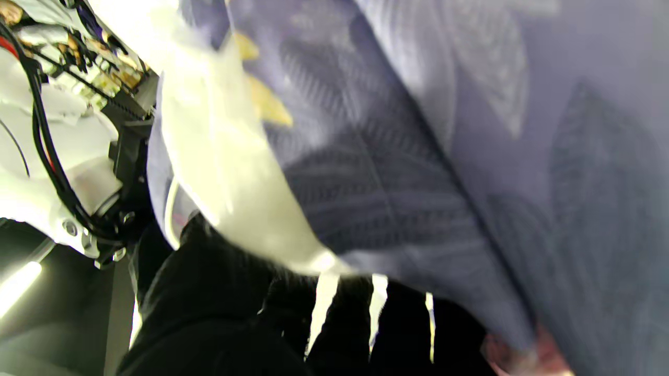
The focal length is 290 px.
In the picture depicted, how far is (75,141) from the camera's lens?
0.659 feet

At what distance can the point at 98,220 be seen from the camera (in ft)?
0.62

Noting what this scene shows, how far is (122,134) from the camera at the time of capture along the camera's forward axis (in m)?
0.18

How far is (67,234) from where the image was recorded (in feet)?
0.64

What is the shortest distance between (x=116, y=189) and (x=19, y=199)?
0.06 metres

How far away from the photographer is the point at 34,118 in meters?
0.17

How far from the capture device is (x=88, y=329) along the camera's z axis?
2.79m

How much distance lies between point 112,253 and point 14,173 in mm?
78

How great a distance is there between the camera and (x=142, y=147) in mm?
180

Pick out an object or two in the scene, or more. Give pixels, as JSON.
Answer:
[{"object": "pillow", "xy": [209, 141]}]

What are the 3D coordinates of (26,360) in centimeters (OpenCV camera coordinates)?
(-252.9, 134.8, 232.8)

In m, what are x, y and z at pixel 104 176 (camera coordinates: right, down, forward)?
(-0.153, -0.015, 0.194)

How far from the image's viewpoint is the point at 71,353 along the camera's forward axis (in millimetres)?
2610
